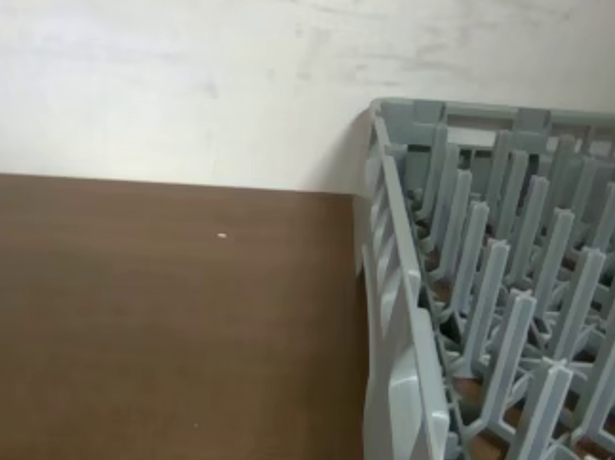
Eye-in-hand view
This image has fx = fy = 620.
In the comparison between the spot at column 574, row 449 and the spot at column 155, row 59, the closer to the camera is the spot at column 574, row 449.
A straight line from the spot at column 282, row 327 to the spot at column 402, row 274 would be 153mm long.
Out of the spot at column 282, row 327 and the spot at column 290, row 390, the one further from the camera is the spot at column 282, row 327.
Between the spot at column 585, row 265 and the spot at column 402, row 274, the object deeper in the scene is the spot at column 585, row 265.
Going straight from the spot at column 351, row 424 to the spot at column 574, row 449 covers 120mm.
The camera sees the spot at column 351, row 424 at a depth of 342mm.
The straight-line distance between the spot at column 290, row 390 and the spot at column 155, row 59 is 350mm.
